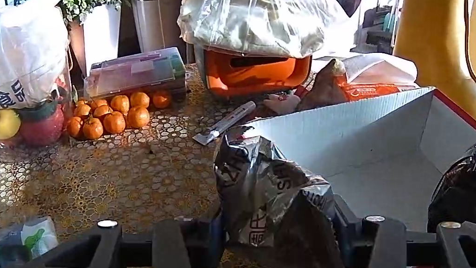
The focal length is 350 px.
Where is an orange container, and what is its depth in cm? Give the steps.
Pixel: (255, 74)
Edge pixels: (205, 73), (305, 79)
Size in the image = sqrt((305 - 205)**2 + (79 - 73)**2) = 100 px
True size ~ 17.5 cm
Distance = focal length * true size / size in the image = 350 * 17.5 / 100 = 61.2 cm
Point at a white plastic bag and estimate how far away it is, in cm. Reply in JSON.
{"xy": [9, 60], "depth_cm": 36.3}
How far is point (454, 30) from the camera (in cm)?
62.5
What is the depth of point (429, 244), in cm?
8.9
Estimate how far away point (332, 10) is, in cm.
52.4
